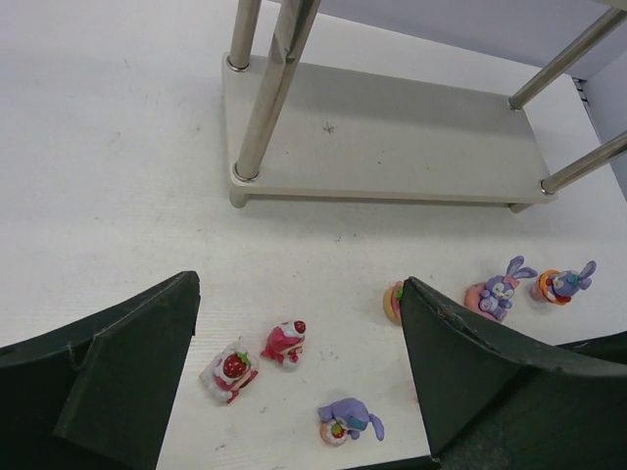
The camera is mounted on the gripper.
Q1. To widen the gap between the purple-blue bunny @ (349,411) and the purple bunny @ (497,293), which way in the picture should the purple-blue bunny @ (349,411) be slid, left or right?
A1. Left

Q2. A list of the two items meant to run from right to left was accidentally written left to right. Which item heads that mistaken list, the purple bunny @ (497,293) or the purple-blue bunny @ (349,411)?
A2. The purple-blue bunny

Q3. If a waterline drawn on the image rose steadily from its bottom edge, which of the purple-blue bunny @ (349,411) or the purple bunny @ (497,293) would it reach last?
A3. The purple bunny

